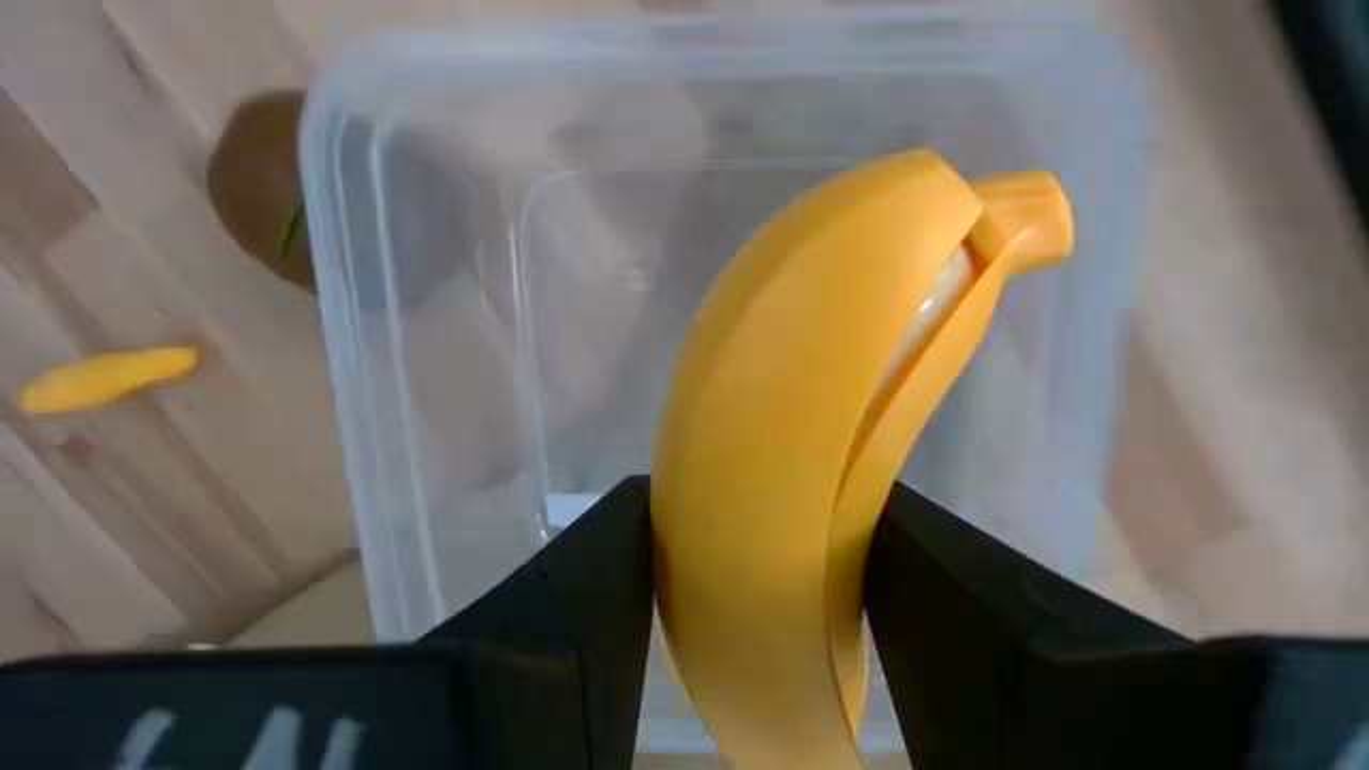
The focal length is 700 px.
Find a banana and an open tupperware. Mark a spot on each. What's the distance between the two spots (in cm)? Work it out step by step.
Banana: pixel (824, 407), depth ≈ 7.8 cm
Open tupperware: pixel (452, 321), depth ≈ 22.6 cm
Offset across the image ≈ 9.7 cm
Depth offset = 22.6 - 7.8 = 14.8 cm
Straight-line distance = √(offset across the image² + depth offset²) = √(9.7² + 14.8²) = 17.7 cm
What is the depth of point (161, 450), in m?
0.245
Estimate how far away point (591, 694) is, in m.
0.064
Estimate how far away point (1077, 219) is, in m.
0.203
